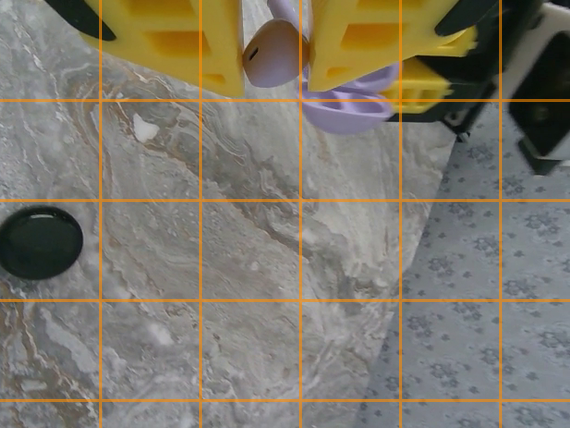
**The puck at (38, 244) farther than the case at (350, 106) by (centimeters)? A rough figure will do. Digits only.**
6

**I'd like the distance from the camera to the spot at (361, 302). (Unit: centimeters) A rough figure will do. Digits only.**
55

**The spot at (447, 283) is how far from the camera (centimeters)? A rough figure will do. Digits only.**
65

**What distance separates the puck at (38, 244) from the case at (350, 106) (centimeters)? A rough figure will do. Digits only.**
21

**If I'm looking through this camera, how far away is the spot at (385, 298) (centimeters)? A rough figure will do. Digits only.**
61

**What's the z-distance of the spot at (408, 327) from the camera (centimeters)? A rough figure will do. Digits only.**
67

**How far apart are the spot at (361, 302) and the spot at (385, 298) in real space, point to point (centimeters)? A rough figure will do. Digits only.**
7

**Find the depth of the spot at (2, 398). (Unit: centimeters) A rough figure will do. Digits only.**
24

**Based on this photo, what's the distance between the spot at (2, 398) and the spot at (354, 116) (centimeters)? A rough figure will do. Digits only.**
30

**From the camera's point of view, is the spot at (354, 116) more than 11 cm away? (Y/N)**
Y.

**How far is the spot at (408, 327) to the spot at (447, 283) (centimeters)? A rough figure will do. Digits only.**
11

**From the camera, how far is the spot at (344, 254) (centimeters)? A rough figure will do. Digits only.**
50

